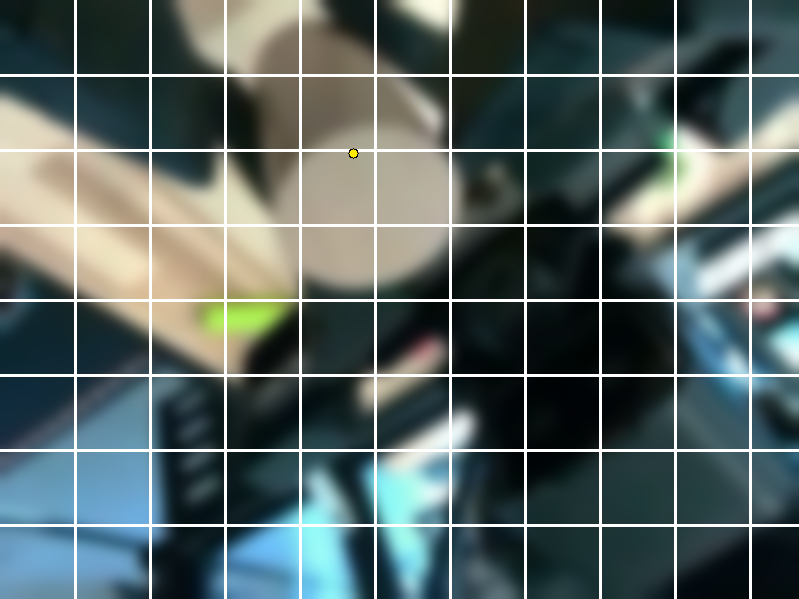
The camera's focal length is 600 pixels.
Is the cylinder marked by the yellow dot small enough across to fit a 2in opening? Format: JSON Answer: {"estimate": true}
